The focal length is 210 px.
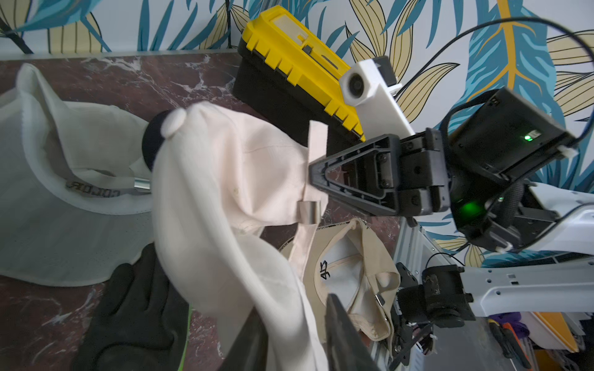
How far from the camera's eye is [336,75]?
484mm

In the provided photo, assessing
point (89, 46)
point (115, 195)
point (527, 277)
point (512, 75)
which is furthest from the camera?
point (512, 75)

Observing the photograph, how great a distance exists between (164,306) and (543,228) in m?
0.427

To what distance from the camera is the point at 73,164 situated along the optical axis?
0.775 feet

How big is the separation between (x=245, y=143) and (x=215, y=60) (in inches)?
20.95

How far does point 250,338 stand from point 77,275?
0.287 m

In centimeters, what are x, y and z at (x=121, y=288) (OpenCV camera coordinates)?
(-20.2, 11.2, 23.8)

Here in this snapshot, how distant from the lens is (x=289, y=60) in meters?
0.429

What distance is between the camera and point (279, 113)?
1.712ft

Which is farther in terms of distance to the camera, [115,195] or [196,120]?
[115,195]

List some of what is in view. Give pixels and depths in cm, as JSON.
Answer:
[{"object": "buckle", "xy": [310, 216], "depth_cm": 15.3}]

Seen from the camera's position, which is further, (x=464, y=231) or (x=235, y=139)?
(x=464, y=231)

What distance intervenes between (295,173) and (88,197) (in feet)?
0.877

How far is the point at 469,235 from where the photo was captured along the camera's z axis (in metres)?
0.231

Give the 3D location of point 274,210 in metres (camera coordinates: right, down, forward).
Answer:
(-0.015, 0.016, 0.143)

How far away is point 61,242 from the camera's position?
22.7 cm

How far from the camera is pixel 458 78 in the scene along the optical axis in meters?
0.492

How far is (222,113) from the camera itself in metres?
0.129
